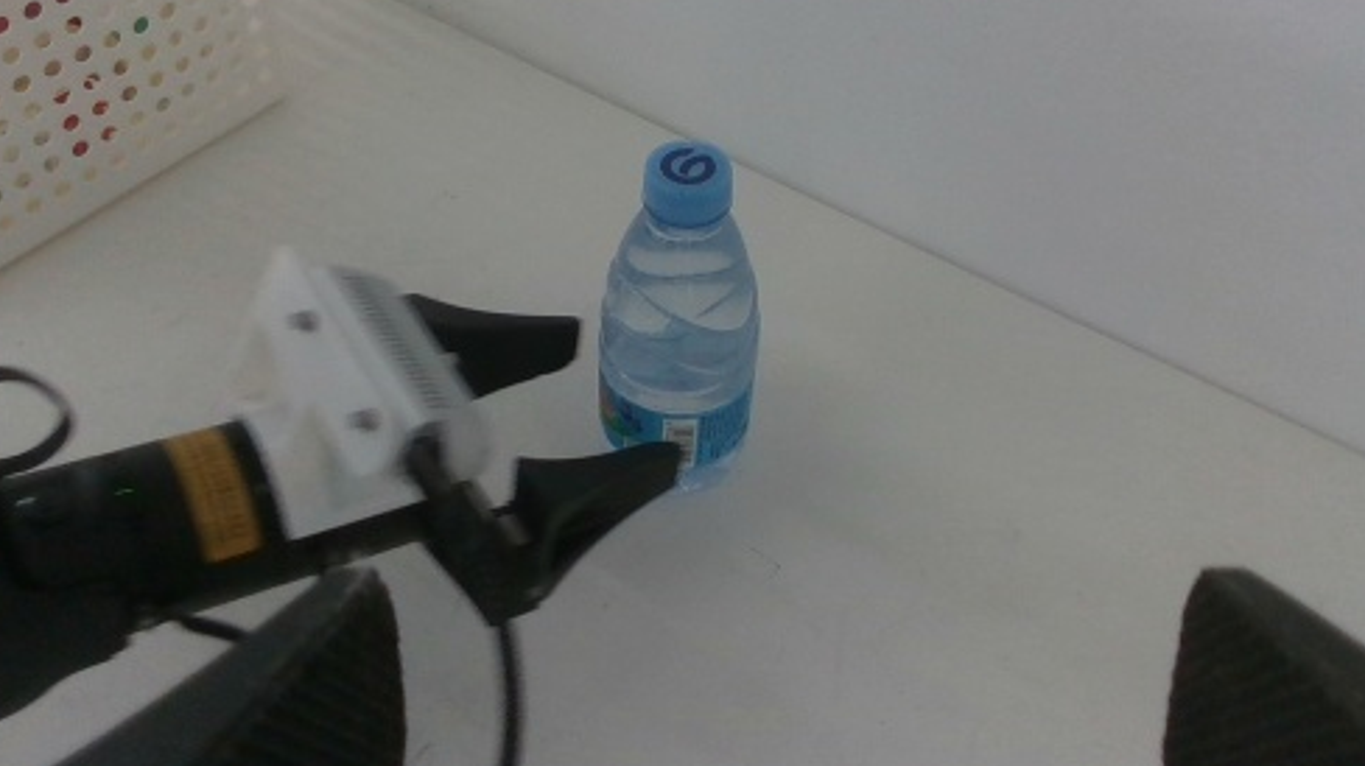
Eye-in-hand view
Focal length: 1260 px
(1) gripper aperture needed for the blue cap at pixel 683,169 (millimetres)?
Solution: ~30 millimetres
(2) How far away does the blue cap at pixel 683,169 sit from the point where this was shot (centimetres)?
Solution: ~44.2 centimetres
